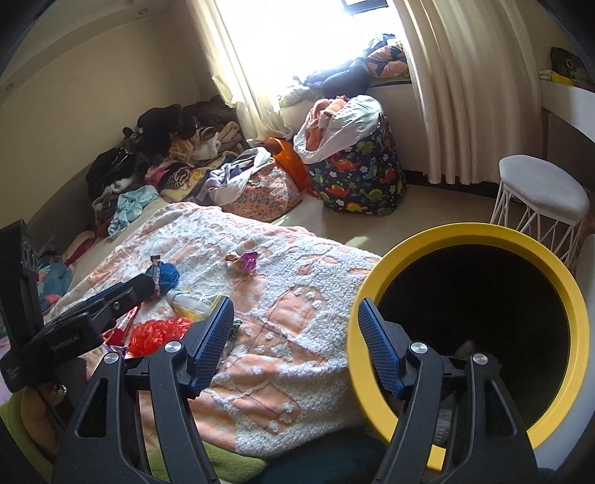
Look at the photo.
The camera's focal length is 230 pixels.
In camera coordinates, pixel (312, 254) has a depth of 317 millimeters.
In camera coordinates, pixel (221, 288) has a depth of 320 millimeters.
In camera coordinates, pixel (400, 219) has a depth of 1083 millimeters.
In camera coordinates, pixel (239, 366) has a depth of 205 millimeters.
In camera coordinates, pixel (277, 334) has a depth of 229 millimeters.
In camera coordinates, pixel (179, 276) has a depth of 372 millimeters.
